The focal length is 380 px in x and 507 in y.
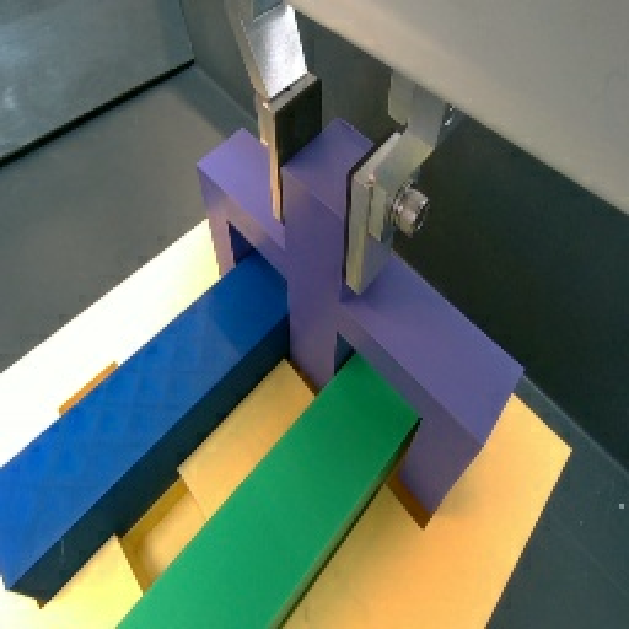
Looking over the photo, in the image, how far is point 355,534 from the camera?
0.172m

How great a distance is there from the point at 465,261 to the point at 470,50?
0.238 metres

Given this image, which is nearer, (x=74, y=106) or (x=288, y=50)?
(x=288, y=50)

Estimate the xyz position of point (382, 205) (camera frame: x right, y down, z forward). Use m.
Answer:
(0.021, -0.023, 0.106)

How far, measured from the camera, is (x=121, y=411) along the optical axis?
0.168 m

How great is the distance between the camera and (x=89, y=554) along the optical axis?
16.4cm

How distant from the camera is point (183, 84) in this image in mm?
430

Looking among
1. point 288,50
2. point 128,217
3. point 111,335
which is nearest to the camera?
point 288,50

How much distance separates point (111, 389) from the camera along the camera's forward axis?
17.2cm

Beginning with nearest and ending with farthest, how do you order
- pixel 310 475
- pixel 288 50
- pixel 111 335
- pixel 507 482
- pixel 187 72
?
pixel 288 50 → pixel 310 475 → pixel 507 482 → pixel 111 335 → pixel 187 72

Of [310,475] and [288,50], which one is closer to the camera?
[288,50]

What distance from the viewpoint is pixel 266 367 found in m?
0.206

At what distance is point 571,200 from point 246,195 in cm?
18.6

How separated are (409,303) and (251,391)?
9.7 centimetres

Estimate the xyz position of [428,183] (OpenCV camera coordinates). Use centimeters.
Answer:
(9.0, -7.3, 28.5)

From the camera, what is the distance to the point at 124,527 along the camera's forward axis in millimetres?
175

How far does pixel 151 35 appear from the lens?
0.423m

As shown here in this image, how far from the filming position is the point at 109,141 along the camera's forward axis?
0.382m

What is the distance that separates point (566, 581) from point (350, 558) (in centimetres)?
14.0

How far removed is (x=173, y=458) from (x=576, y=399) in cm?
25.3

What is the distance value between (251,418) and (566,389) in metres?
0.211

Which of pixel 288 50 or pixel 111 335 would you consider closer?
pixel 288 50

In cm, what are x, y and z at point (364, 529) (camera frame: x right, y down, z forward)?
(2.6, 7.3, 17.3)
